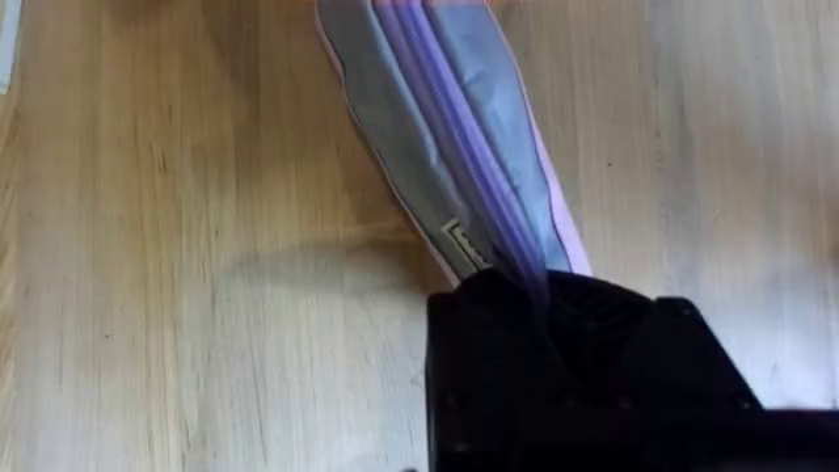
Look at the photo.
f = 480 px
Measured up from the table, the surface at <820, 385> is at 0.0 inches.
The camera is 10.7 inches above the table.
